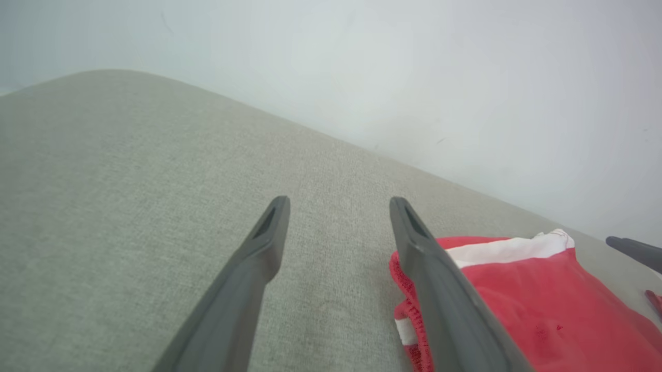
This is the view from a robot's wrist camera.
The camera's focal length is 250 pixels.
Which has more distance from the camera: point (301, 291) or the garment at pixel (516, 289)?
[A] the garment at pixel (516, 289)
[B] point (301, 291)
A
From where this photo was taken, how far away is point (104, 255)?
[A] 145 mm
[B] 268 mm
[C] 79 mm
A
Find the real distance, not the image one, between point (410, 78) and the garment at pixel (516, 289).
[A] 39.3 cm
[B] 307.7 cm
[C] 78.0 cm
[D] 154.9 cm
A
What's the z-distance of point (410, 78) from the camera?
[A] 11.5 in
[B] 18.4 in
B
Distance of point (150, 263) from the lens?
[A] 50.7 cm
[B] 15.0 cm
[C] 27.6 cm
B
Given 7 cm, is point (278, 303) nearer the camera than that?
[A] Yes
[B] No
B
